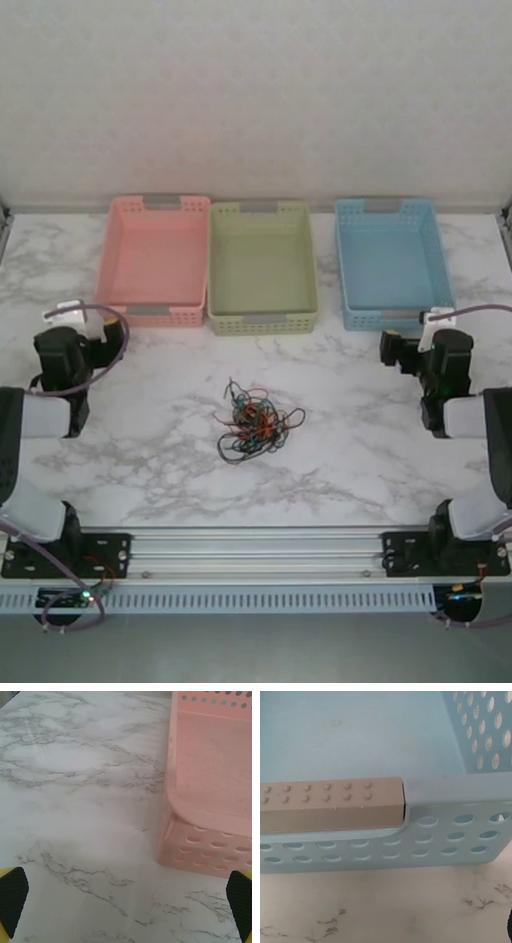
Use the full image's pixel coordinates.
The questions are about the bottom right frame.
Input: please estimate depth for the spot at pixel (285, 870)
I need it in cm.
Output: 15.3 centimetres
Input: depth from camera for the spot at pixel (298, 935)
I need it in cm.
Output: 14.1 centimetres
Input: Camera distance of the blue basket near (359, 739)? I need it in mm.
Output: 219 millimetres
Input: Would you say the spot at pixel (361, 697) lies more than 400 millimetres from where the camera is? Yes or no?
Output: No
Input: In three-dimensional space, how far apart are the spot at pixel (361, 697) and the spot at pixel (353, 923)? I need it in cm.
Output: 19.5 centimetres
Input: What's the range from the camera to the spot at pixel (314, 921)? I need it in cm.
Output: 14.5 centimetres
